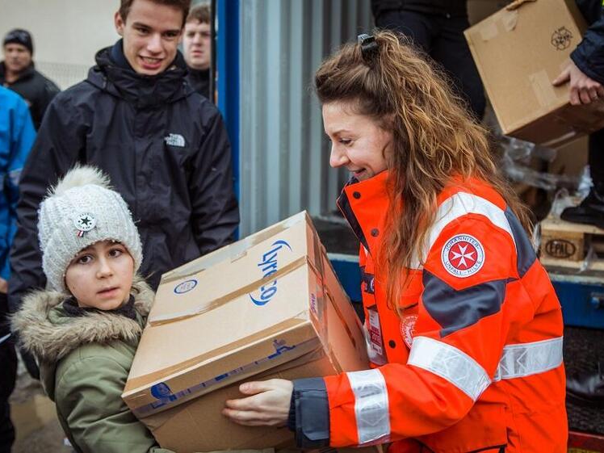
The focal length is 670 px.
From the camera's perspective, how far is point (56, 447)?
370cm

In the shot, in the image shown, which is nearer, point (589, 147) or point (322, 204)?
point (589, 147)

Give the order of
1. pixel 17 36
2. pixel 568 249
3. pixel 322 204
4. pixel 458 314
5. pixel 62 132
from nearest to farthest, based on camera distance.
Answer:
pixel 458 314
pixel 62 132
pixel 568 249
pixel 322 204
pixel 17 36

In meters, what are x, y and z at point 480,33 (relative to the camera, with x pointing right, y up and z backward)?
(0.76, 0.82, -2.88)

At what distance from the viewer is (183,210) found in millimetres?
2605

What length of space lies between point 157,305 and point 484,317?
91cm

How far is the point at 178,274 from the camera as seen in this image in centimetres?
203

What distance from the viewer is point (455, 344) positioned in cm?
142

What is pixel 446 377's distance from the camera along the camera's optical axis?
1.43 meters

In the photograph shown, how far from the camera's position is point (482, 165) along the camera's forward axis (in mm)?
1761

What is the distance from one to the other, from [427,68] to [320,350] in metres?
0.79

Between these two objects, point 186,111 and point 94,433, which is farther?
point 186,111

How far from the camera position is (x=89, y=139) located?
2.50 metres

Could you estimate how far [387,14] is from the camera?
3401 millimetres

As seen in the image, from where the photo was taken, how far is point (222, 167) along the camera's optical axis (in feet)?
8.93

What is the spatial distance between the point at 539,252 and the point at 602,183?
75cm

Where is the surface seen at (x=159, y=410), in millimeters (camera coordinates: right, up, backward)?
(-321, -415, -1509)

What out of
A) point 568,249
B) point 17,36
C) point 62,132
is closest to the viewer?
point 62,132

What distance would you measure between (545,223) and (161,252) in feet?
5.83

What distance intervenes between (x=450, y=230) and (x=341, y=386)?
1.38 ft

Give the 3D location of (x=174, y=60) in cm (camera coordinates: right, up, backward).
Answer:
(-54, 70, -283)

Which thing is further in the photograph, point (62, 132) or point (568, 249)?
point (568, 249)

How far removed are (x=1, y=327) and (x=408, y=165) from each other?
212 cm
